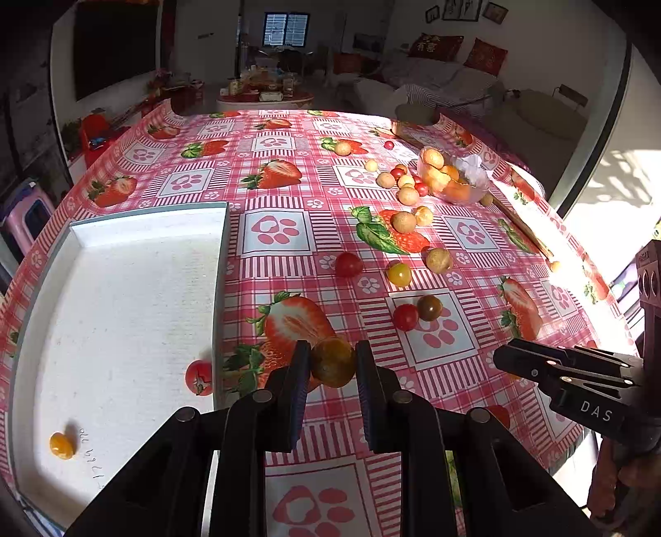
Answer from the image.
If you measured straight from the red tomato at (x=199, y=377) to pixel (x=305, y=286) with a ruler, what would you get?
113 millimeters.
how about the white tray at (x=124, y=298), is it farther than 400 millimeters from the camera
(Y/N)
N.
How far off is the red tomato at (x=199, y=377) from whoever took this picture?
131 millimeters.
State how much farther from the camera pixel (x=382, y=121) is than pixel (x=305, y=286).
377 millimeters.
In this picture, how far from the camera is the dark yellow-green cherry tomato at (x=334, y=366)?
116 millimeters.
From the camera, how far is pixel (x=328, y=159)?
375 millimeters.
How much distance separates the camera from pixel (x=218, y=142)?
384 millimeters.
